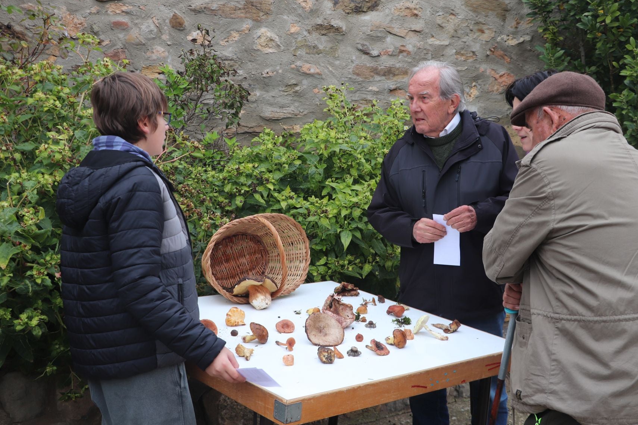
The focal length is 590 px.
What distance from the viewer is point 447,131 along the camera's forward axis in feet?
8.81

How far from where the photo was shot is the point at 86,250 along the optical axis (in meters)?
1.69

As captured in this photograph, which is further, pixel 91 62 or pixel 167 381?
pixel 91 62

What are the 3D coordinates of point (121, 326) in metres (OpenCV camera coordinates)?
(-0.56, 0.32, 1.70)

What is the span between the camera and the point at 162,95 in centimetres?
181

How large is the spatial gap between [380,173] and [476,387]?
1121 millimetres

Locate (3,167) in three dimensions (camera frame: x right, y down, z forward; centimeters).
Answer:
(-129, -19, 247)

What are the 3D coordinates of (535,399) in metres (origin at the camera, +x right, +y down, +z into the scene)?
(0.59, 0.51, 1.62)

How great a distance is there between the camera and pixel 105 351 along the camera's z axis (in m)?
1.71

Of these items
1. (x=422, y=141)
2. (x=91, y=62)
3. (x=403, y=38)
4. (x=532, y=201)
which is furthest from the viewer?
(x=403, y=38)

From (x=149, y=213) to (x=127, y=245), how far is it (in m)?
0.11

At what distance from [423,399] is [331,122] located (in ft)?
6.13

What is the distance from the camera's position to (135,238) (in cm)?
164

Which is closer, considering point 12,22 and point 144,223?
point 144,223

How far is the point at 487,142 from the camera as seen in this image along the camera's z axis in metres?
2.61

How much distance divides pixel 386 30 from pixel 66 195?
3.27m

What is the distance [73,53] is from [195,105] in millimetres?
791

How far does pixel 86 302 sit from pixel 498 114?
12.7 feet

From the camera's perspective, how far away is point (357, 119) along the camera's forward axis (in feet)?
12.6

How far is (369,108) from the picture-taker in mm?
3901

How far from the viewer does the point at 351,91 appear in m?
4.41

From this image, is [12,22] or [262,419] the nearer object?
[262,419]

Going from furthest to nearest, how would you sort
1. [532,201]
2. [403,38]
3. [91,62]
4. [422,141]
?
[403,38] → [91,62] → [422,141] → [532,201]
